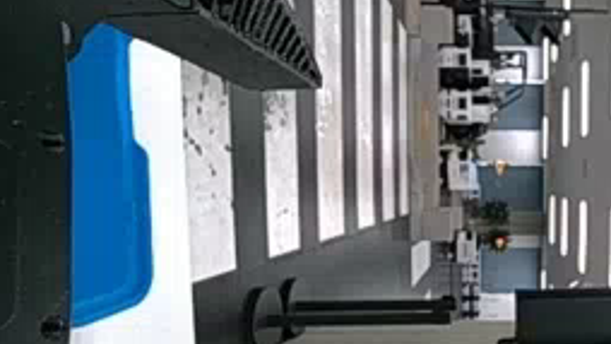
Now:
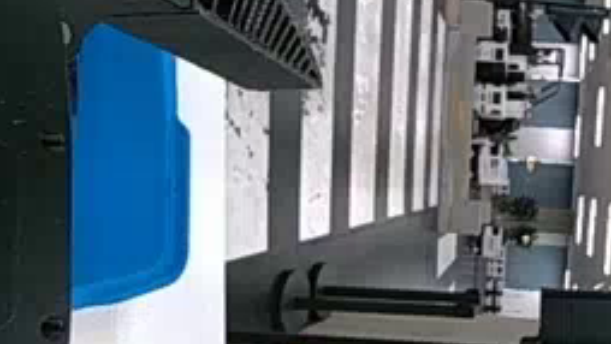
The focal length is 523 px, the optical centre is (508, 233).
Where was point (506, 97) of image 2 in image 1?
[471, 102]
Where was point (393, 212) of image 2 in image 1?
[363, 224]
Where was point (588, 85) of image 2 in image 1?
[552, 86]
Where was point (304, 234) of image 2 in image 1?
[273, 250]
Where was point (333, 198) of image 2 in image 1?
[301, 212]
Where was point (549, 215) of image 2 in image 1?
[521, 217]
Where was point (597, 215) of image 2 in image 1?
[569, 215]
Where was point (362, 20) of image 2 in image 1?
[320, 31]
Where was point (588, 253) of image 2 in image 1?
[562, 253]
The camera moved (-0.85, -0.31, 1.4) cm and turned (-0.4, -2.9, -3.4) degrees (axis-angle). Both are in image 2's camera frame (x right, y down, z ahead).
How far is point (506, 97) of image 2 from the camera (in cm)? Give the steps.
Match in image 1: (471, 102)
Lens distortion: small
With the camera's turn undone = (471, 102) rotated by (0.4, 2.9, 3.4) degrees = (505, 97)
Disparity in x = 505 - 506 = -1 px, too small to triangulate
Depth: about 1009.1 cm
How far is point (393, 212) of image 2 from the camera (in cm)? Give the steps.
Match in image 1: (363, 224)
Lens distortion: small
With the camera's turn undone = (363, 224) rotated by (0.4, 2.9, 3.4) degrees = (392, 213)
Disparity in x = 392 - 393 = -1 px, too small to triangulate
Depth: about 444.9 cm
